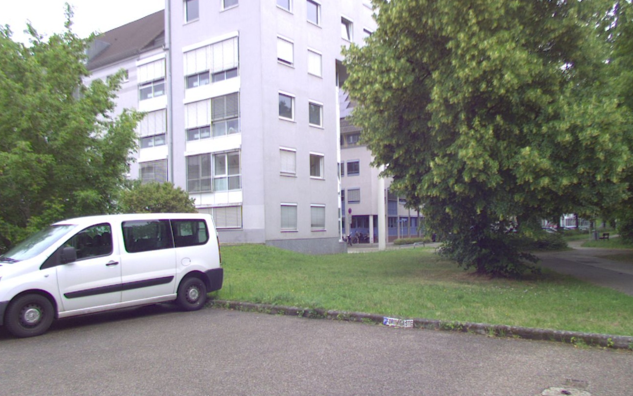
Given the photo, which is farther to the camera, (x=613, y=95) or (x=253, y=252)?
(x=253, y=252)

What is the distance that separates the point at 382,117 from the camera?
1286 centimetres

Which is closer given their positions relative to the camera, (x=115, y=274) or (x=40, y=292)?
(x=40, y=292)

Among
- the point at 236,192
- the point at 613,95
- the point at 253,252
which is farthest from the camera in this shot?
the point at 236,192

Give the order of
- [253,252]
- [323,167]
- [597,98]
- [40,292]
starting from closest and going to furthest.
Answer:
[40,292], [597,98], [253,252], [323,167]

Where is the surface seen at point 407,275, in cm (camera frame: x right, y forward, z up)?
(279, 1486, -232)

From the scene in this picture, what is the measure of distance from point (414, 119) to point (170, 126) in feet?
65.5

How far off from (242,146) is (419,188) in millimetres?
16182

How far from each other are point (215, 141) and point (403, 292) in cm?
1998

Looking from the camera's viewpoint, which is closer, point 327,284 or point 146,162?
point 327,284

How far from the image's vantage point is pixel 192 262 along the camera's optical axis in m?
9.64

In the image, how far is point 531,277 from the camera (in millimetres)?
14193

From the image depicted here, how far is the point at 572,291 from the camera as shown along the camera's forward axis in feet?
34.2

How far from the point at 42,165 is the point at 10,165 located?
1953 millimetres

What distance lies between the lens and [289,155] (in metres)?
28.0

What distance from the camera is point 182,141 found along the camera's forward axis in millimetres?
29512

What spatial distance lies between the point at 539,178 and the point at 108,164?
41.3 feet

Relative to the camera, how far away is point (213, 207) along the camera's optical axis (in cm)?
2783

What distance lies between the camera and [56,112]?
16.2m

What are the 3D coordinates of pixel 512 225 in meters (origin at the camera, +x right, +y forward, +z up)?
(5.67, 14.16, -0.78)

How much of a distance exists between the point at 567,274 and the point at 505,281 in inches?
117

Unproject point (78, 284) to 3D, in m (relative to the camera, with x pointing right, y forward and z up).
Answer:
(-3.91, 7.90, -1.38)

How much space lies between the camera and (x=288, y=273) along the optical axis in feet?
52.3
